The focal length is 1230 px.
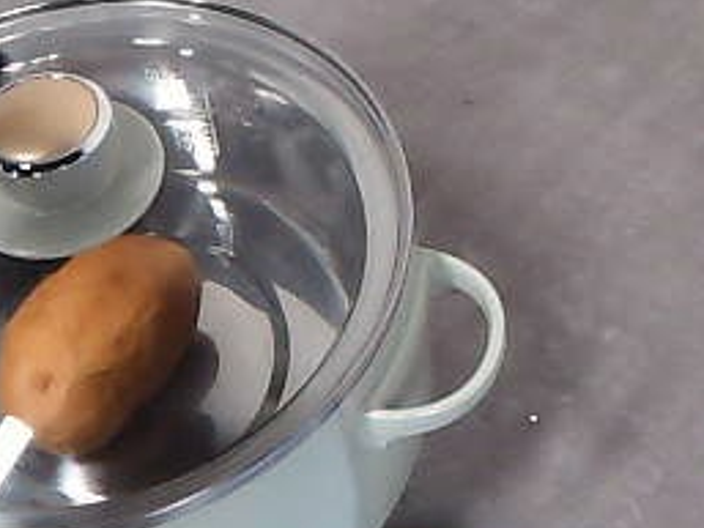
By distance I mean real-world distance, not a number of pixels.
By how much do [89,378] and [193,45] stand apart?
0.458 feet

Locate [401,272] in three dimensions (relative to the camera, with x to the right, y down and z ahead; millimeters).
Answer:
(17, 3, 416)

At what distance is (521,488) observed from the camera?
1.694ft

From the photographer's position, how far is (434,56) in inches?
26.15

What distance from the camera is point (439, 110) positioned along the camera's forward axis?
64.1 cm

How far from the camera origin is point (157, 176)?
1.335 ft

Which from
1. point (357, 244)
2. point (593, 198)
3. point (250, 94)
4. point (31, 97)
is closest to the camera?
point (31, 97)

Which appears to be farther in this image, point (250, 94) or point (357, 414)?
point (250, 94)

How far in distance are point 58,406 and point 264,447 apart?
0.330 ft

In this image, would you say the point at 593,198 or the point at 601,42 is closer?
the point at 593,198

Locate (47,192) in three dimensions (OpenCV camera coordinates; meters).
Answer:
(-0.096, -0.022, 0.385)

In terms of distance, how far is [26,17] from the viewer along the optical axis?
482 mm

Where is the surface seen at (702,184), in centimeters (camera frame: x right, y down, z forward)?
(16.9, -3.9, 60.1)

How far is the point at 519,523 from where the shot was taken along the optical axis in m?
0.508

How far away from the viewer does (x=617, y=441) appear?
0.526 meters

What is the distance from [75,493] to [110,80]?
0.544ft

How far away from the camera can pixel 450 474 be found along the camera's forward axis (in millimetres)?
521

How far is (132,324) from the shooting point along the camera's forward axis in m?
0.458

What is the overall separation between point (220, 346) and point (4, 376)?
0.343 feet

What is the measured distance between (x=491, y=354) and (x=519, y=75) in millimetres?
274

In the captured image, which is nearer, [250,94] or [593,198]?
[250,94]

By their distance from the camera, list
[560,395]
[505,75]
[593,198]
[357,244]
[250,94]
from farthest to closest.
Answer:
[505,75] → [593,198] → [560,395] → [250,94] → [357,244]

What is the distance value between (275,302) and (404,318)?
0.414 feet
